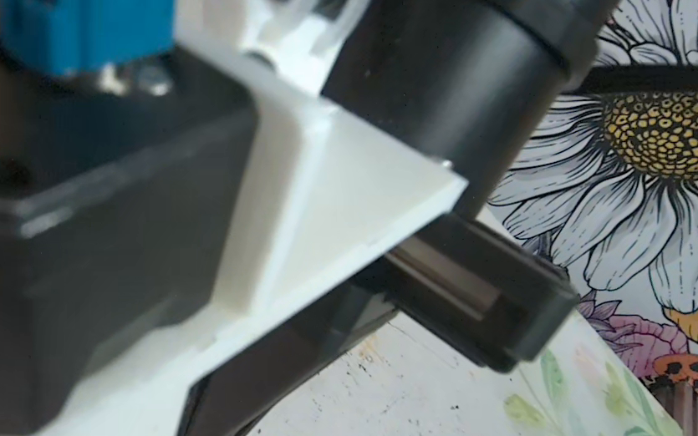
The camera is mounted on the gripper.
- From where the camera sits, does the surface at column 506, row 71 lie nearer than the surface at column 649, row 30?
- Yes
- Does the surface at column 465, row 40 appear deeper in the image than the surface at column 671, row 214?
- No
- Between the surface at column 222, row 307 and the surface at column 410, row 138, how much farther out is the latter? Roughly is fine.
- 5 cm
- Would you say the surface at column 554, row 88 lies more than 7 cm from where the camera is?
- Yes
- Let me check the distance from the surface at column 410, row 138 to the surface at column 465, row 40. Roughly is fine.
- 2 cm
- Please give distance of the surface at column 506, row 71 from the surface at column 671, row 214. Roughly is fine.
- 55 cm
- I want to know how far the surface at column 554, row 88 is from the surface at column 649, row 30. Roughly is fine.
- 49 cm
